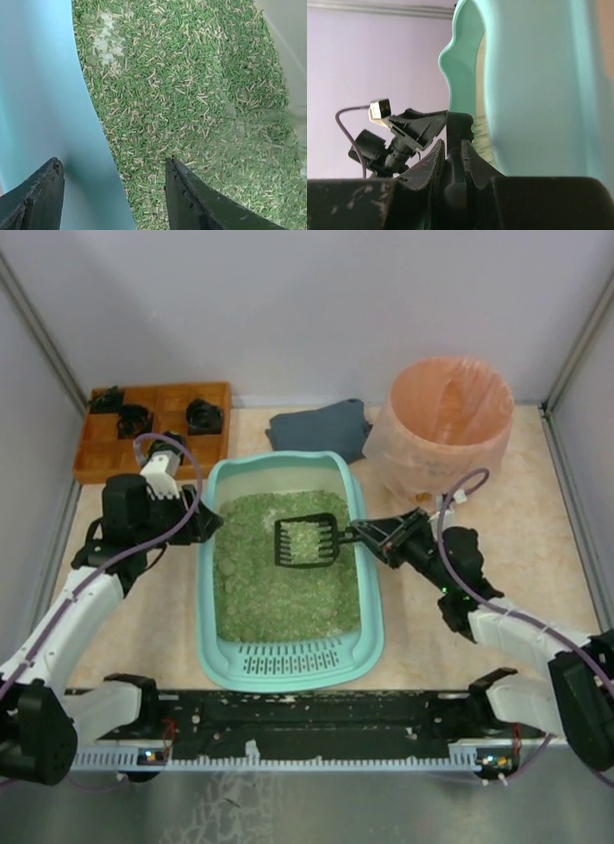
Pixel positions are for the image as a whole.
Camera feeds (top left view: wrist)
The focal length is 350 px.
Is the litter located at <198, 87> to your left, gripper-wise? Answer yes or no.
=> No
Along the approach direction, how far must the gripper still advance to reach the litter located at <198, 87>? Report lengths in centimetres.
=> 16.6
